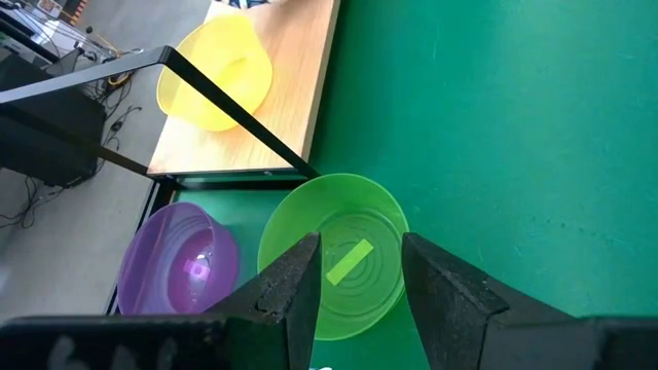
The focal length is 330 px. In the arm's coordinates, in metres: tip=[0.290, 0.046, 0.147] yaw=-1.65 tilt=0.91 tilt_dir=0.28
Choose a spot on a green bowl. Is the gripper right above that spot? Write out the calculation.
Green bowl: at (341, 206)
Where the gripper would land: (436, 308)
Offset right in the image ≈ -0.065 m
Offset up in the image ≈ 0.085 m
Image right, in the arm's axes = (cos(yaw), sin(yaw)) = (cos(-1.65), sin(-1.65)) = (-0.079, -0.997)
Image up, in the arm's axes = (-sin(yaw), cos(yaw)) = (0.997, -0.079)
Move = offset right × image right + offset up × image up = -0.065 × (-0.079, -0.997) + 0.085 × (0.997, -0.079) = (0.090, 0.058) m
Goal = tip + move = (0.290, 0.046) + (0.090, 0.058) = (0.380, 0.104) m
Length of the move = √(0.090² + 0.058²) = 0.107 m
Lined up (within 0.02 m)? 0.107 ≥ 0.02, so no
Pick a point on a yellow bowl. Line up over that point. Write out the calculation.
Yellow bowl: at (220, 47)
Where the gripper would land: (436, 308)
Offset right in the image ≈ -0.179 m
Offset up in the image ≈ 0.269 m
Image right, in the arm's axes = (cos(yaw), sin(yaw)) = (cos(-1.65), sin(-1.65)) = (-0.079, -0.997)
Image up, in the arm's axes = (-sin(yaw), cos(yaw)) = (0.997, -0.079)
Move = offset right × image right + offset up × image up = -0.179 × (-0.079, -0.997) + 0.269 × (0.997, -0.079) = (0.282, 0.157) m
Goal = tip + move = (0.290, 0.046) + (0.282, 0.157) = (0.572, 0.203) m
Length of the move = √(0.282² + 0.157²) = 0.323 m
Lined up already (within 0.02 m)? 0.323 ≥ 0.02, so no
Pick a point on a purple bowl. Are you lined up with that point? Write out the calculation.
Purple bowl: at (179, 266)
Where the gripper would land: (436, 308)
Offset right in the image ≈ -0.253 m
Offset up in the image ≈ 0.054 m
Image right, in the arm's axes = (cos(yaw), sin(yaw)) = (cos(-1.65), sin(-1.65)) = (-0.079, -0.997)
Image up, in the arm's axes = (-sin(yaw), cos(yaw)) = (0.997, -0.079)
Move = offset right × image right + offset up × image up = -0.253 × (-0.079, -0.997) + 0.054 × (0.997, -0.079) = (0.074, 0.248) m
Goal = tip + move = (0.290, 0.046) + (0.074, 0.248) = (0.364, 0.294) m
Length of the move = √(0.074² + 0.248²) = 0.259 m
Lined up (within 0.02 m)? 0.259 ≥ 0.02, so no
